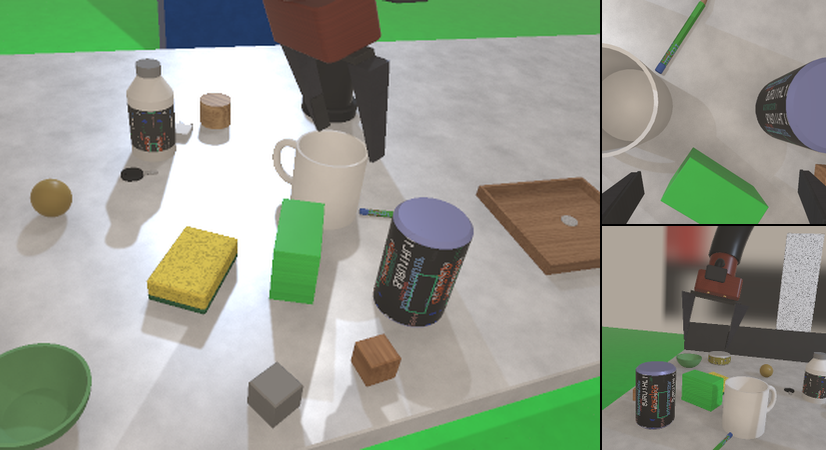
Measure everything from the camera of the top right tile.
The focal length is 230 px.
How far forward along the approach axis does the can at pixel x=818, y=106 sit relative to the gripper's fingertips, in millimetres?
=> Something like 60 mm.
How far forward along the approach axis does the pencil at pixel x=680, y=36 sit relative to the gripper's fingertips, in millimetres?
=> Something like 165 mm.
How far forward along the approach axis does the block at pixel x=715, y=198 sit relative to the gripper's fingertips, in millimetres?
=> Something like 67 mm.
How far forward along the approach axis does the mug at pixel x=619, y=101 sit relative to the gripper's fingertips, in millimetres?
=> Something like 137 mm.
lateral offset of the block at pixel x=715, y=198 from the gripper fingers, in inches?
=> 0.5 in left to line up with the block at pixel x=715, y=198.
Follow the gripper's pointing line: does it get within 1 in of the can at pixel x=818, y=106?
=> no
